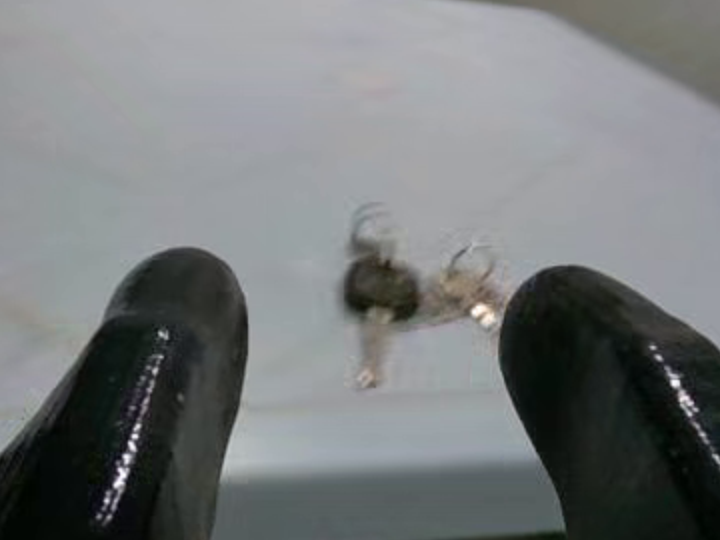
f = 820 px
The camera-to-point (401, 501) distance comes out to twenty-six centimetres.
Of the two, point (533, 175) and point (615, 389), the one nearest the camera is point (615, 389).
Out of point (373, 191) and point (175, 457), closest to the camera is point (175, 457).
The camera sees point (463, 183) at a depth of forty-seven centimetres.
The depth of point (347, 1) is eighty-six centimetres.
